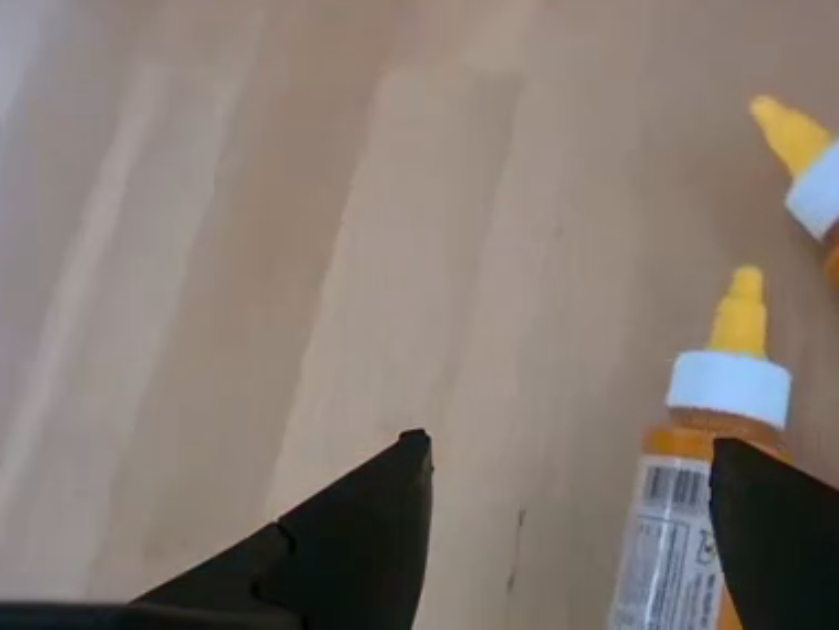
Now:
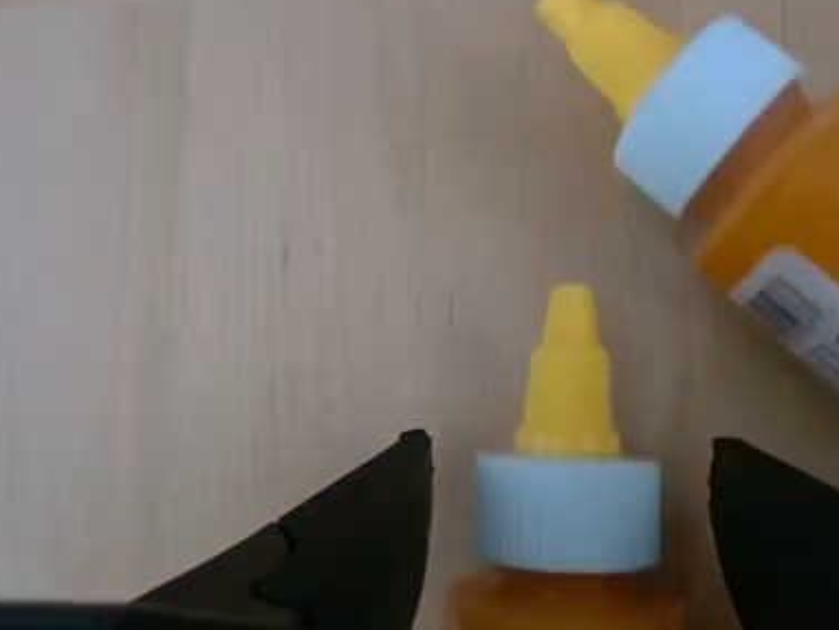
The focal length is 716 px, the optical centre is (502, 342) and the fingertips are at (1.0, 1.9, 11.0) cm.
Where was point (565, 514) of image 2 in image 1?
[730, 383]
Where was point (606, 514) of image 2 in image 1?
[755, 388]
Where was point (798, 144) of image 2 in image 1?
out of view
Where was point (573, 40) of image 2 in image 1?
[770, 131]
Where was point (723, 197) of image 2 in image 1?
out of view
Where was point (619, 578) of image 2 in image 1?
[759, 422]
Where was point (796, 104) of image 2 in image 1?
out of view
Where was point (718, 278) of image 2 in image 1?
out of view
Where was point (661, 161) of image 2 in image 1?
[814, 206]
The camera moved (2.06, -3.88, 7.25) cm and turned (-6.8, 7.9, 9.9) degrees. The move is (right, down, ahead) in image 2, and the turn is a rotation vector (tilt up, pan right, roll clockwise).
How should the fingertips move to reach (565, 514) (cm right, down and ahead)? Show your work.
In image 1: (730, 383)
Lens distortion: small
With the camera's turn undone = (730, 383) rotated by (6.8, -7.9, -9.9) degrees = (622, 268)
Disparity in y = 268 - 514 = -246 px
Pixels from centre = 268 - 342 = -74 px
Depth = (focal length * move down - pixels from centre * move ahead) / disparity = (716 * (-3.88) - (-74) * 7.25) / (-246) = (-2778.08 - (-536.5)) / (-246) = -2241.58 / (-246) = 9.1 cm
Right of the camera = (x - centre x) * depth / focal length = (565 - 502) * 9.1 / 716 = 0.8 cm
Down from the camera = (y - centre y) * depth / focal length = (514 - 342) * 9.1 / 716 = 2.2 cm
From the fingertips = (right, down, depth) - fingertips = (0.8, 2.2, 9.1) - (1.0, 1.9, 11.0) = (-0.2, 0.3, -1.9) cm
Would closing now pinch that exact spot? yes
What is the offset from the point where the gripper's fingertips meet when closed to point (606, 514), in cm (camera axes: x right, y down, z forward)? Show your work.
In image 1: (755, 388)
Lens distortion: small
With the camera's turn undone = (755, 388) rotated by (6.8, -7.9, -9.9) degrees = (646, 269)
Disparity in y = 269 - 514 = -245 px
Pixels from centre = 269 - 342 = -73 px
Depth = (focal length * move down - pixels from centre * move ahead) / disparity = (716 * (-3.88) - (-73) * 7.25) / (-245) = (-2778.08 - (-529.25)) / (-245) = -2248.83 / (-245) = 9.2 cm
Right of the camera = (x - centre x) * depth / focal length = (606 - 502) * 9.2 / 716 = 1.3 cm
Down from the camera = (y - centre y) * depth / focal length = (514 - 342) * 9.2 / 716 = 2.2 cm
From the fingertips = (right, down, depth) - fingertips = (1.3, 2.2, 9.2) - (1.0, 1.9, 11.0) = (0.3, 0.3, -1.8) cm
Would closing now pinch that exact spot? yes
